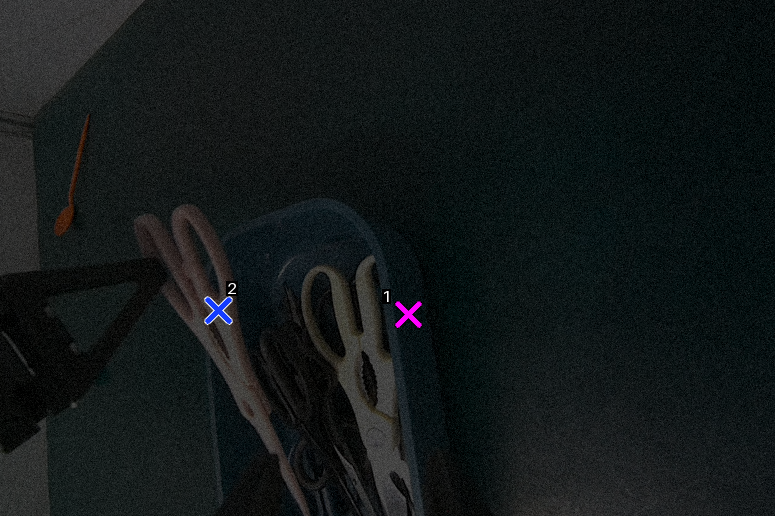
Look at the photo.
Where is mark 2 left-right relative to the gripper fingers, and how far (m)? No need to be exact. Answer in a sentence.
It comes to 0.07 meters left.
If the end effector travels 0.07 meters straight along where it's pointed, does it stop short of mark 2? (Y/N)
Y
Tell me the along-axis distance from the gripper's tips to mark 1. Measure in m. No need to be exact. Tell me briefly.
Roughly 0.12 meters ahead of the tips.
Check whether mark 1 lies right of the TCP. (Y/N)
Y
